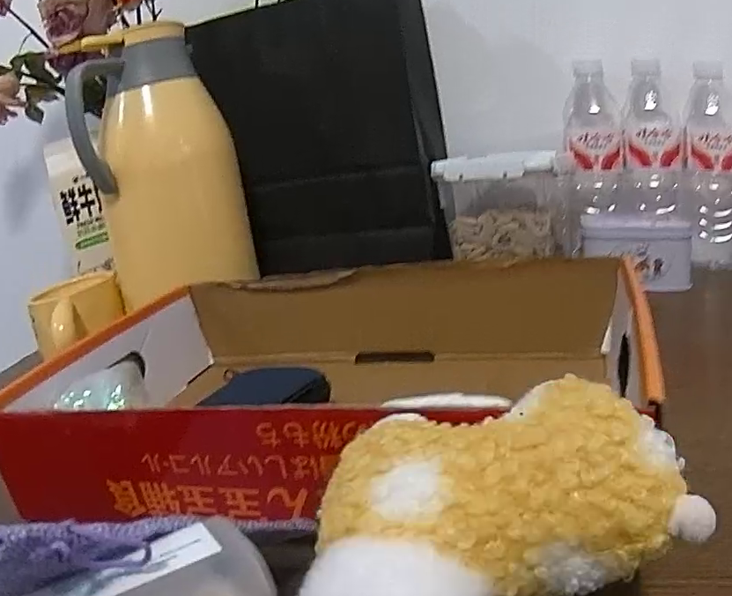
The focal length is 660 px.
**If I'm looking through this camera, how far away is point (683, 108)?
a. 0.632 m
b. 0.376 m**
a. 0.632 m

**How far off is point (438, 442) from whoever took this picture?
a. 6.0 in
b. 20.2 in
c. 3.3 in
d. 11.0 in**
a. 6.0 in

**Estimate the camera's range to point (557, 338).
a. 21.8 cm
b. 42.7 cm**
b. 42.7 cm

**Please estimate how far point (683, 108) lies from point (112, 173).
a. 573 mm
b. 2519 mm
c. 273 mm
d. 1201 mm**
a. 573 mm

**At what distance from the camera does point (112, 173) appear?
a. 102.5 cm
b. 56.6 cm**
b. 56.6 cm

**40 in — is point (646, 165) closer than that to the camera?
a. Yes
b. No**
a. Yes

